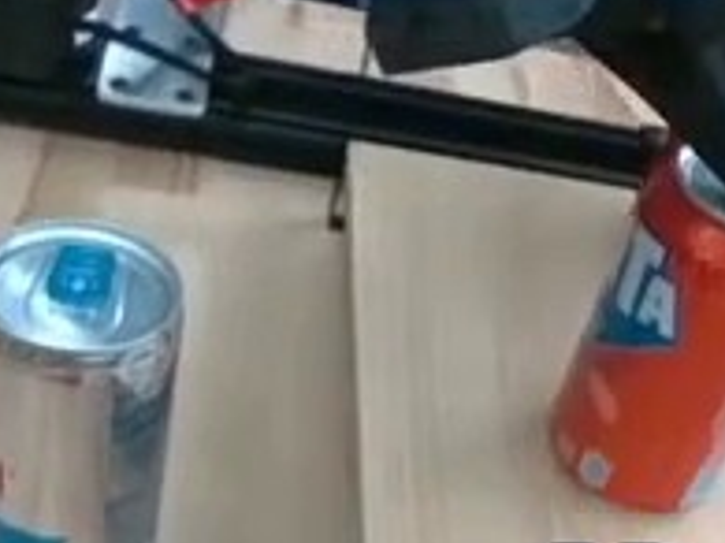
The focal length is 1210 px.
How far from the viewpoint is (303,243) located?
571 millimetres

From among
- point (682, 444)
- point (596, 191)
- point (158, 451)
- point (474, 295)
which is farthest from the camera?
point (596, 191)

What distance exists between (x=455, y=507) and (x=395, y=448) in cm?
3.2

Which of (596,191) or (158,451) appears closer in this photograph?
(158,451)

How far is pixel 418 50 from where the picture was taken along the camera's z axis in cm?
29.3

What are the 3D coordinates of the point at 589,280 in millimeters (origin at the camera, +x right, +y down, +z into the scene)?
(99, 4, 516)

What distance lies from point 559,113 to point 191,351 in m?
0.312

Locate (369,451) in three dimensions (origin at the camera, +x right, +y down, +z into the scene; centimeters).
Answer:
(0.4, 6.2, 41.3)

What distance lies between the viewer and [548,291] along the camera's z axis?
0.504 meters

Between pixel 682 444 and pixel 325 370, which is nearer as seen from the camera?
pixel 682 444

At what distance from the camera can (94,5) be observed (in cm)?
59.4

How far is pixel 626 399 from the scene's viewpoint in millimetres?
398

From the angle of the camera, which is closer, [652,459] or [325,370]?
[652,459]

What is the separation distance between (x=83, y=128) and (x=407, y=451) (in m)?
0.270

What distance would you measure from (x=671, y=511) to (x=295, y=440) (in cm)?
14.7

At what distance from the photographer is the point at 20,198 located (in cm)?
55.7

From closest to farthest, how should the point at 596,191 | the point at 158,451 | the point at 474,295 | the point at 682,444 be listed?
the point at 158,451 → the point at 682,444 → the point at 474,295 → the point at 596,191

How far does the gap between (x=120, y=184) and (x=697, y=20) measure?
331 mm

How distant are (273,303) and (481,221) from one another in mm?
98

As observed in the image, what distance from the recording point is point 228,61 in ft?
2.101

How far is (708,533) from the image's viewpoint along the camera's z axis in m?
0.409

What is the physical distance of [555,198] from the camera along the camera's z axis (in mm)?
563

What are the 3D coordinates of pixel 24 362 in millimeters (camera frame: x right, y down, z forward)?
(-80, 23, 301)
